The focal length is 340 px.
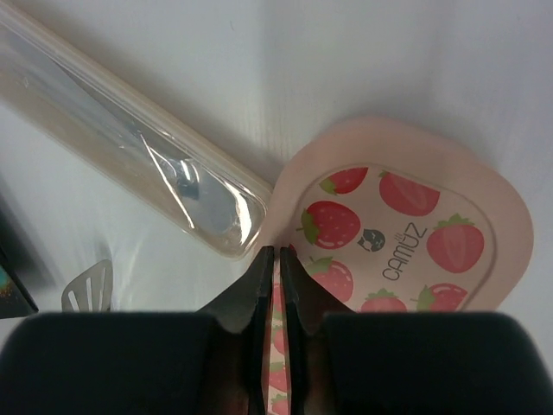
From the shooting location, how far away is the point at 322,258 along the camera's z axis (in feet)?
0.489

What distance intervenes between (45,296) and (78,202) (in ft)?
0.382

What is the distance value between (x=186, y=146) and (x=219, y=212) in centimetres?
4.3

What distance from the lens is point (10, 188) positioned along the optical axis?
0.830 feet

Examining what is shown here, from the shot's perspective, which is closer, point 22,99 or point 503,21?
point 503,21

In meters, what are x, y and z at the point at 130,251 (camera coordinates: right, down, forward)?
(-0.109, 0.029, 0.246)

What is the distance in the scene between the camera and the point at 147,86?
0.187 m

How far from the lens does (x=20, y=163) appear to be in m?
0.240

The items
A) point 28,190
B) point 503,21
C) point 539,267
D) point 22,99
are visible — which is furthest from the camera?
point 28,190

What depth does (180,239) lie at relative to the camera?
0.747ft

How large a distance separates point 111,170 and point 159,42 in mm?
78

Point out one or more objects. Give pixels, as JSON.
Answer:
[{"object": "slim clear case", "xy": [130, 138]}]

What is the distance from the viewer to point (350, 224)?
13.9 centimetres

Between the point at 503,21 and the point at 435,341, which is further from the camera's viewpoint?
the point at 503,21

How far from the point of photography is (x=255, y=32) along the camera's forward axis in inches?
6.41

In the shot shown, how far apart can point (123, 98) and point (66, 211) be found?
0.113 meters

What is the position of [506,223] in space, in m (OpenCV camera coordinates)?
(0.083, 0.004, 0.122)

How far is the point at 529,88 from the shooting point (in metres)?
0.143
